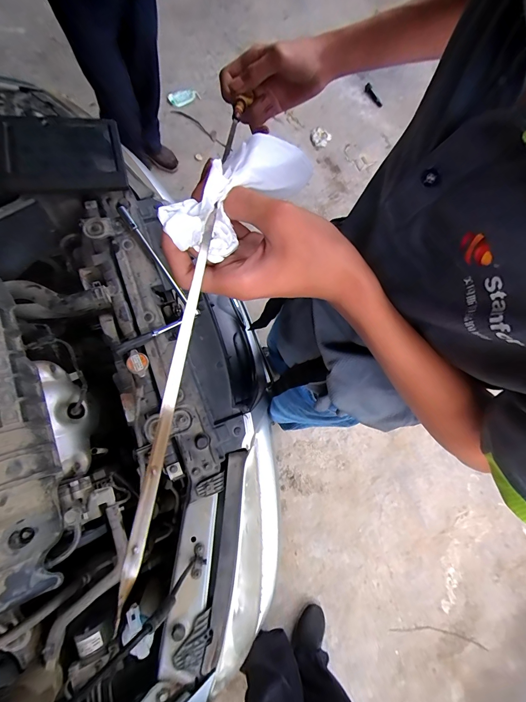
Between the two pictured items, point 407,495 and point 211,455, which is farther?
point 407,495

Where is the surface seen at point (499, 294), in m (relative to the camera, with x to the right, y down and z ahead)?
(0.141, -0.034, 0.188)

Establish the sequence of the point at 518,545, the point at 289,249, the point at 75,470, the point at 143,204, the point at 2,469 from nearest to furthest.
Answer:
the point at 289,249 < the point at 2,469 < the point at 75,470 < the point at 143,204 < the point at 518,545

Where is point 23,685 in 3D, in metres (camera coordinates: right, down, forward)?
(-0.394, 0.550, 0.530)

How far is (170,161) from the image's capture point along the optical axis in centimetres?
163.8

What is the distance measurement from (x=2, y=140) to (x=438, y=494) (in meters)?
1.868

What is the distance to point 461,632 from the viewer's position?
1.255 m

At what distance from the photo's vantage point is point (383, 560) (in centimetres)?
128.0

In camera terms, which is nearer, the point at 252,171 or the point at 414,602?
the point at 252,171

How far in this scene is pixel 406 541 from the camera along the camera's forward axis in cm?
129.5

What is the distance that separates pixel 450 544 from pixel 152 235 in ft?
5.291

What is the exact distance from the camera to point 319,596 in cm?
122.4

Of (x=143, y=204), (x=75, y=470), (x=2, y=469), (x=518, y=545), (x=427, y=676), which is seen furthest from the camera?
(x=518, y=545)

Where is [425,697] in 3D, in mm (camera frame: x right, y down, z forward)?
(607, 1292, 1191)

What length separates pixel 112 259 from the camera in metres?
0.761

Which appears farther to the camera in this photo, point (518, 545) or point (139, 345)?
point (518, 545)

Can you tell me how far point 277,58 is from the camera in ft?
1.150

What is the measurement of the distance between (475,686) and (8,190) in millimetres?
2195

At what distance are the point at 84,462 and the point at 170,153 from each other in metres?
1.578

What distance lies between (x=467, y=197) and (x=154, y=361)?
63.1cm

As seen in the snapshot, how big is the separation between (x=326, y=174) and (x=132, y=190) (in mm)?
1285

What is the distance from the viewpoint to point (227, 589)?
0.598 m

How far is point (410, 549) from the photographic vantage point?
1287 millimetres
